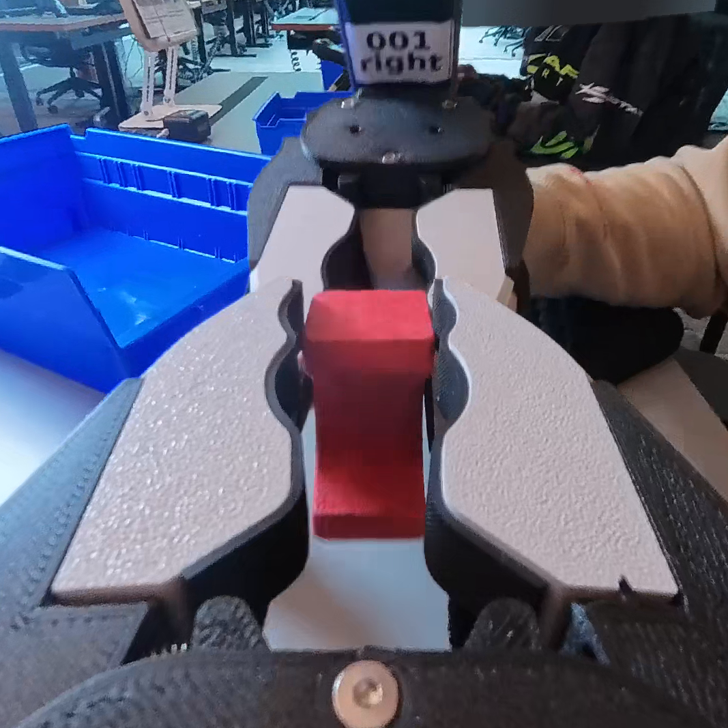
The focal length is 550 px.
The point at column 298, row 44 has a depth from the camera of 271.4 centimetres.
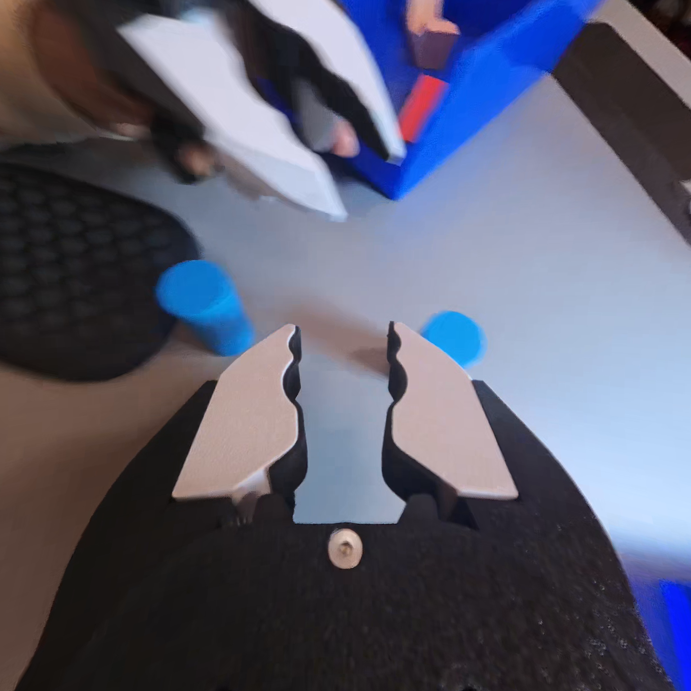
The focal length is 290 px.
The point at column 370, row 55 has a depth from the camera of 29.8 centimetres.
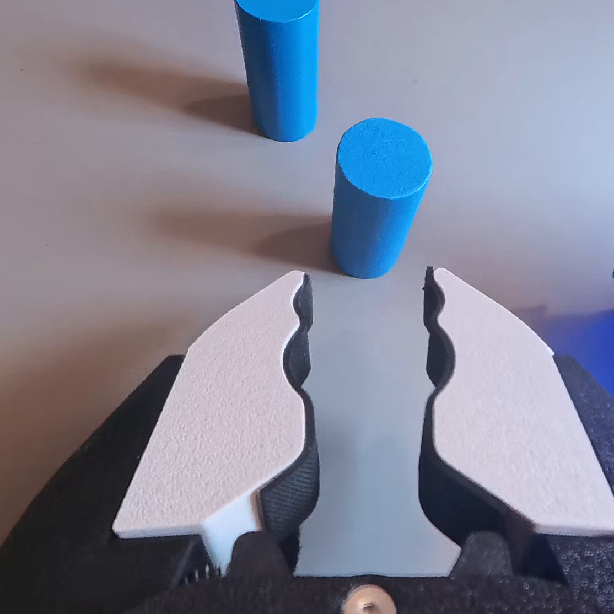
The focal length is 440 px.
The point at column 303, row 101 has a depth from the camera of 18.8 centimetres.
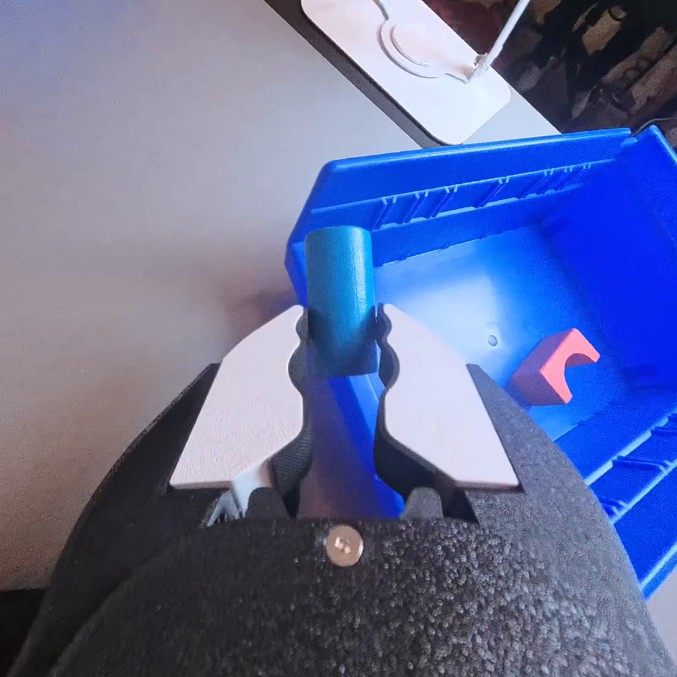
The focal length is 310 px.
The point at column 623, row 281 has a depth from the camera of 27.2 centimetres.
